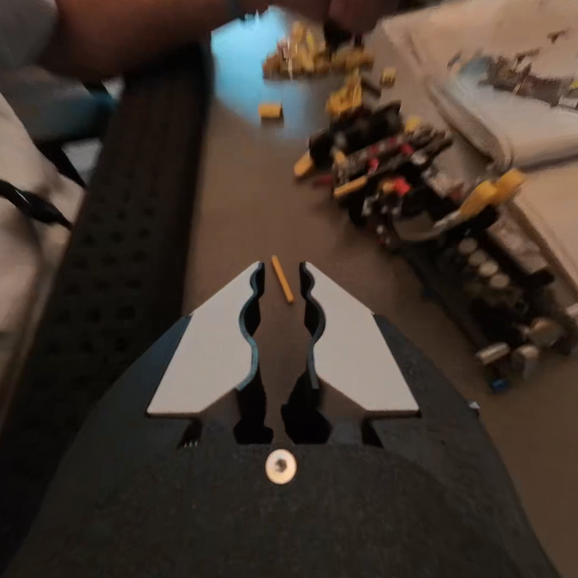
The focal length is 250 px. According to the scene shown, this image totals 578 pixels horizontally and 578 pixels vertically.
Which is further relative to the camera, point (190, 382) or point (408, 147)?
point (408, 147)

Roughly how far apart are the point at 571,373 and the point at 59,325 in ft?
1.053

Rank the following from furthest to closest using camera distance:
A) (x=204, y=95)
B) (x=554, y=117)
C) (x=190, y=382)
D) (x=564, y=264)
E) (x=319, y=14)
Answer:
(x=204, y=95) > (x=319, y=14) > (x=554, y=117) > (x=564, y=264) > (x=190, y=382)

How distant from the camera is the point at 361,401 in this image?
0.065m

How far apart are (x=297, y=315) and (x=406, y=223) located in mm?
99

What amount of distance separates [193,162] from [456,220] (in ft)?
0.732

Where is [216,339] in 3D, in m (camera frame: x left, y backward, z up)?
(0.024, -0.084, -0.017)

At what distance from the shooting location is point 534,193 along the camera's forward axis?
19.5 cm

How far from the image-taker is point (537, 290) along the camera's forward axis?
13.9cm

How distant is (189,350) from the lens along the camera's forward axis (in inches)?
3.14

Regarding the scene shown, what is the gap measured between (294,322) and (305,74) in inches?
11.54

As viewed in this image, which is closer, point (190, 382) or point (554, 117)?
point (190, 382)

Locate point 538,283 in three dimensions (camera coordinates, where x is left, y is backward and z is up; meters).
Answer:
(-0.127, -0.132, 0.003)

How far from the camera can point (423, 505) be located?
45 millimetres

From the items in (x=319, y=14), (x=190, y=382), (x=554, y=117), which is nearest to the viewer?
(x=190, y=382)

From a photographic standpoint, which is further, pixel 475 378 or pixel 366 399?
pixel 475 378

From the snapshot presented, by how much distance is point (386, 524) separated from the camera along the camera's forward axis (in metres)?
0.042

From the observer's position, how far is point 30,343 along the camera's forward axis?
20.0 cm

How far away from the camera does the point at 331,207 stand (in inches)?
8.47

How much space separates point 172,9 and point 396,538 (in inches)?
15.84

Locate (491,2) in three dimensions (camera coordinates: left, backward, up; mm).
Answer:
(-238, -308, 339)

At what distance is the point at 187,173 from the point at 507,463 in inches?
11.90

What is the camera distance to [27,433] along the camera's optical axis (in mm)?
144
